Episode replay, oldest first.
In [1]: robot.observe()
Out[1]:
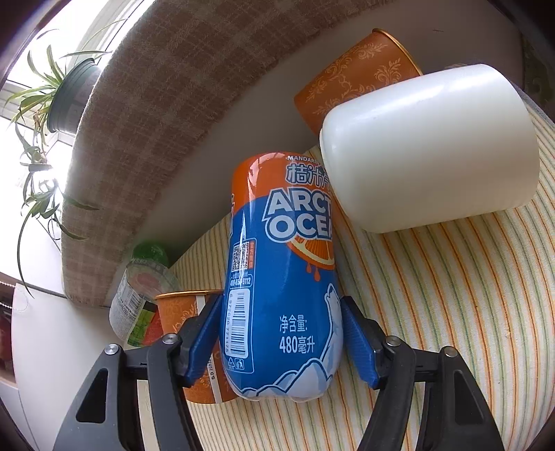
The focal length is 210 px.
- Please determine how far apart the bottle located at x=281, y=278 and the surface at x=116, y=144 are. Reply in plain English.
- Estimated: 20.8 cm.
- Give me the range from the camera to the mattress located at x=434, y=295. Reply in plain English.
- Roughly 9.1 cm.
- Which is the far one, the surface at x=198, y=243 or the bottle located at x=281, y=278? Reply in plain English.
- The surface at x=198, y=243 sits farther back.
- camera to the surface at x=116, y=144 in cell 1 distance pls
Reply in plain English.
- 15.2 cm or so.
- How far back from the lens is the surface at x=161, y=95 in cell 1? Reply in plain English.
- Around 13.3 cm.
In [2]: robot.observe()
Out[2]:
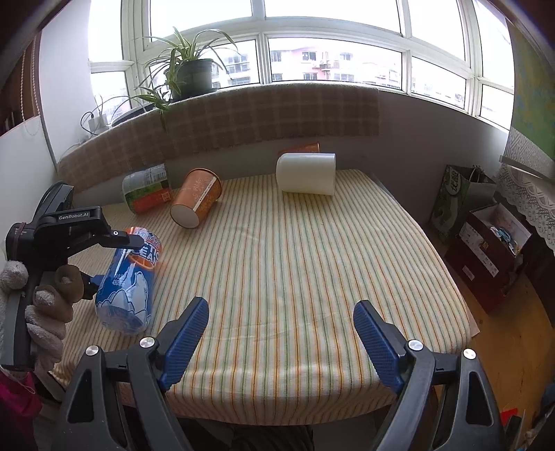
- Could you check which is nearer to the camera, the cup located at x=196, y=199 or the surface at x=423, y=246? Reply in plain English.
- Closer: the surface at x=423, y=246
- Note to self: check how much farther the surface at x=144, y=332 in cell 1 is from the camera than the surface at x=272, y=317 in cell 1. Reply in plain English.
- The gap is 12.0 cm.
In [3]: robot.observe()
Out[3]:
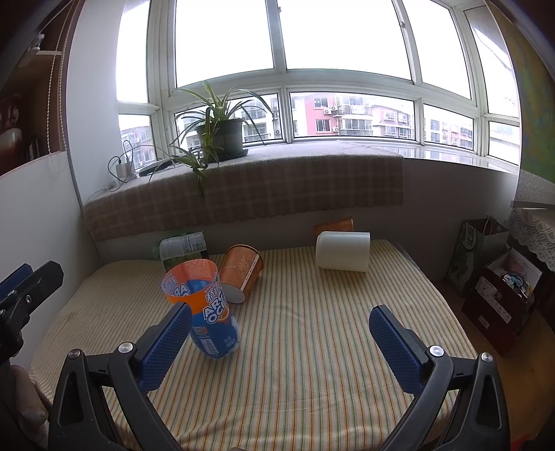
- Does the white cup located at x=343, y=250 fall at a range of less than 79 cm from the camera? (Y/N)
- Y
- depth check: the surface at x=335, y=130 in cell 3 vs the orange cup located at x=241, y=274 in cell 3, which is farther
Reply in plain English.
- I think the surface at x=335, y=130 in cell 3.
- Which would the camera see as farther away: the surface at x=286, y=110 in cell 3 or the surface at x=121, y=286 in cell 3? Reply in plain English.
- Probably the surface at x=286, y=110 in cell 3.
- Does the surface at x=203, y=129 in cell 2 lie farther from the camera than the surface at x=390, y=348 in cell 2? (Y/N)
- Y
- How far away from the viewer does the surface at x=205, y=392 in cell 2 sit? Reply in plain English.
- Its depth is about 14.6 cm.
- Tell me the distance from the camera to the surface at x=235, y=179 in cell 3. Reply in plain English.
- Roughly 45.9 cm from the viewpoint.
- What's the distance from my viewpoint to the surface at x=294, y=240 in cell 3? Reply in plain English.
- 53.5 cm, roughly.
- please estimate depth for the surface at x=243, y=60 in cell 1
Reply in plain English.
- 12.9 cm, roughly.
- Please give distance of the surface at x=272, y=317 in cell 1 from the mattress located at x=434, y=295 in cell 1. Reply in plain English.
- About 8.7 cm apart.
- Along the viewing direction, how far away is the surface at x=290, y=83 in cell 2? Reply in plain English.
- It's 36.6 cm away.
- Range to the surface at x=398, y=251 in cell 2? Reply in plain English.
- Looks like 25.2 cm.
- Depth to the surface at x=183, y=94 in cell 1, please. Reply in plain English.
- Roughly 14.0 cm from the viewpoint.
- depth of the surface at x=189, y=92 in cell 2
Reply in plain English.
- I'd say 44.6 cm.
